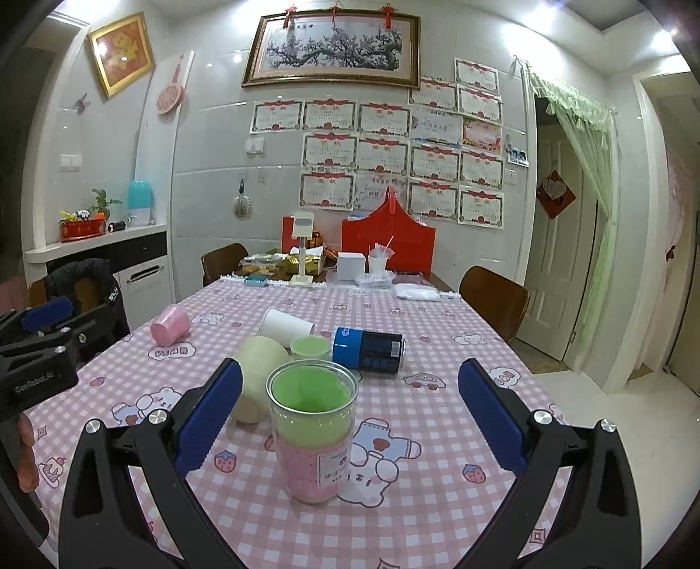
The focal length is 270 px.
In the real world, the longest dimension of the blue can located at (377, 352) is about 11.1cm.
